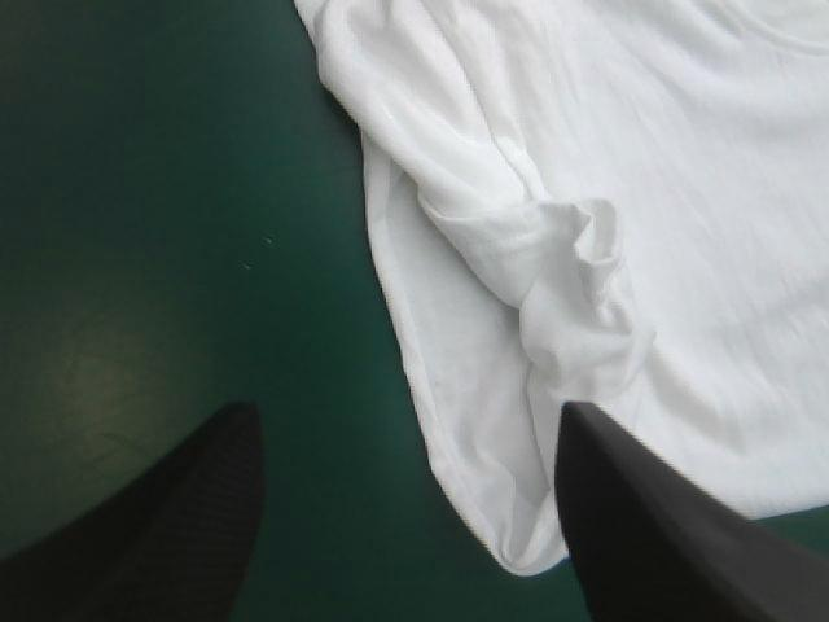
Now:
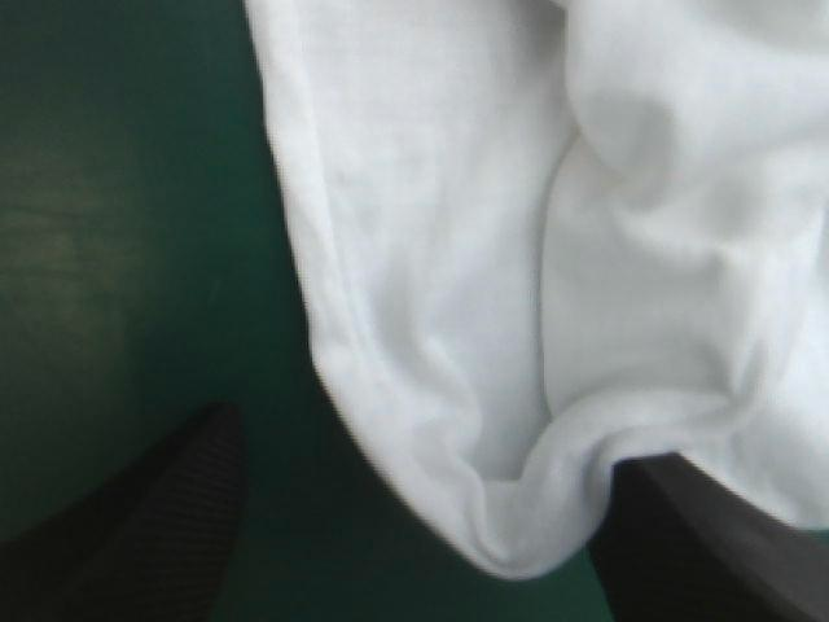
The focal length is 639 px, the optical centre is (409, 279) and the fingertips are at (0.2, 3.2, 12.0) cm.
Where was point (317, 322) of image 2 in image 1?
[431, 449]
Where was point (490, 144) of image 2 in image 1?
[498, 364]
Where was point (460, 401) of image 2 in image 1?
[502, 480]
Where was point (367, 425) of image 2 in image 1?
[457, 495]
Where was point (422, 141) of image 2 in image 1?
[470, 364]
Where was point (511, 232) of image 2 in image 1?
[514, 400]
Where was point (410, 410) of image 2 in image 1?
[478, 487]
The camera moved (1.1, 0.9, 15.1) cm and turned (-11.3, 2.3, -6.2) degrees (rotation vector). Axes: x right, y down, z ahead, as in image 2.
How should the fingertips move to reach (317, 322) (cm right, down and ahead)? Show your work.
Same point in image 1: (431, 449)
Lens distortion: small
Corrected for the turn = (431, 449) rotated by (11.3, -2.3, 6.2) degrees = (394, 319)
Disparity in x = 394 - 317 = 77 px
Pixels from centre = 394 - 409 = -15 px
Depth = (focal length * move right - pixels from centre * move ahead) / disparity = (639 * 1.1 - (-15) * 15.1) / 77 = (702.9 - (-226.5)) / 77 = 929.4 / 77 = 12.1 cm
Right of the camera = (x - centre x) * depth / focal length = (317 - 409) * 12.1 / 639 = -1.7 cm
Down from the camera = (y - centre y) * depth / focal length = (322 - 279) * 12.1 / 639 = 0.8 cm
From the fingertips = (right, down, depth) - fingertips = (-1.7, 0.8, 12.1) - (0.2, 3.2, 12.0) = (-1.9, -2.4, 0.1) cm
If I closed now, would that point be between the fingertips? no
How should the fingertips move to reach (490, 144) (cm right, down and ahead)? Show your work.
Same point in image 1: (498, 364)
Lens distortion: small
Corrected for the turn = (498, 364) rotated by (11.3, -2.3, 6.2) degrees = (469, 245)
Disparity in y = 245 - 144 = 101 px
Pixels from centre = 245 - 279 = -34 px
Depth = (focal length * move down - pixels from centre * move ahead) / disparity = (639 * 0.9 - (-34) * 15.1) / 101 = (575.1 - (-513.4)) / 101 = 1088.5 / 101 = 10.8 cm
Right of the camera = (x - centre x) * depth / focal length = (490 - 409) * 10.8 / 639 = 1.4 cm
Down from the camera = (y - centre y) * depth / focal length = (144 - 279) * 10.8 / 639 = -2.3 cm
From the fingertips = (right, down, depth) - fingertips = (1.4, -2.3, 10.8) - (0.2, 3.2, 12.0) = (1.2, -5.5, -1.2) cm
If I closed now, would that point be between the fingertips? no
